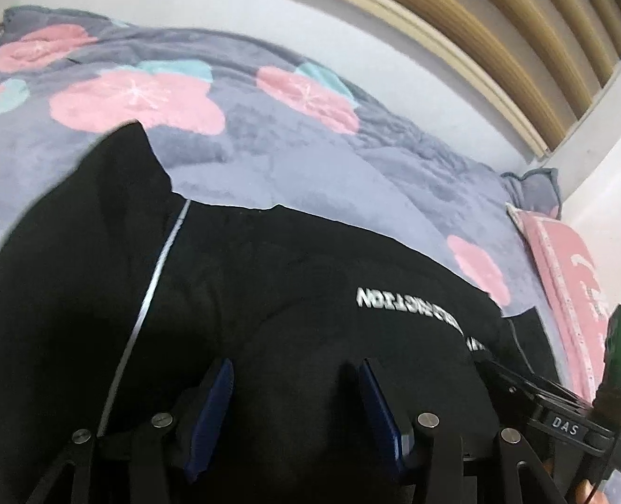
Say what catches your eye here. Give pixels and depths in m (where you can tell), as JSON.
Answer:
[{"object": "pink pillow", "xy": [572, 267]}, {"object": "grey-blue blanket", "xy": [304, 154], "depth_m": 0.358}, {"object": "large black garment", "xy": [286, 267], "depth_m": 0.145}]

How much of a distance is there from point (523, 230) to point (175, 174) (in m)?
0.838

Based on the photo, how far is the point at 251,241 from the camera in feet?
0.499

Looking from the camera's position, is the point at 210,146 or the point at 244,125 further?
the point at 244,125

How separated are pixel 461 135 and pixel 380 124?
14.16 inches

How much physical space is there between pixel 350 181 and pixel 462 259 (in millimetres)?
211

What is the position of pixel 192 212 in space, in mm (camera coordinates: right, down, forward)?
(-67, -24, 157)

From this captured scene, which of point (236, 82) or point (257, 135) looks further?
point (236, 82)

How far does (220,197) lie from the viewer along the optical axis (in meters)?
0.243

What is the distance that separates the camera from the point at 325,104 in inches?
19.67

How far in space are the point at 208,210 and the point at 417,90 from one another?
0.713 meters

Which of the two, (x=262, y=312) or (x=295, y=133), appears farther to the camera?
(x=295, y=133)

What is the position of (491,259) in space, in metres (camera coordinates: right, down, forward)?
(0.347, 0.005, 0.478)

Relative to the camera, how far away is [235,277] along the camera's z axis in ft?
0.451

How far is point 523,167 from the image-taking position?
803 mm

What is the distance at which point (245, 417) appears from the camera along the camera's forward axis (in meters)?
0.094

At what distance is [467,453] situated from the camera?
57 millimetres

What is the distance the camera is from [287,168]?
12.71 inches
